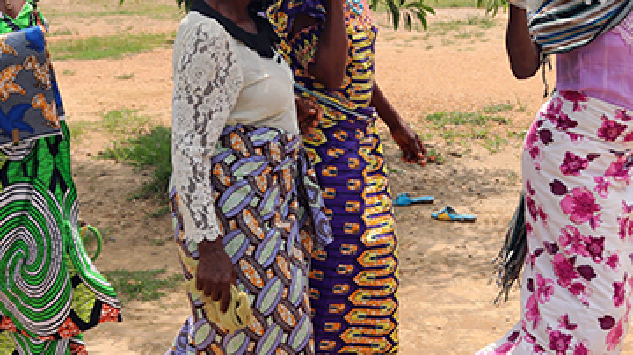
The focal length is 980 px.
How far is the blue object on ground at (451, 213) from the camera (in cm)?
607.0
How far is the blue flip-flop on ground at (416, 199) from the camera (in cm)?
639.8
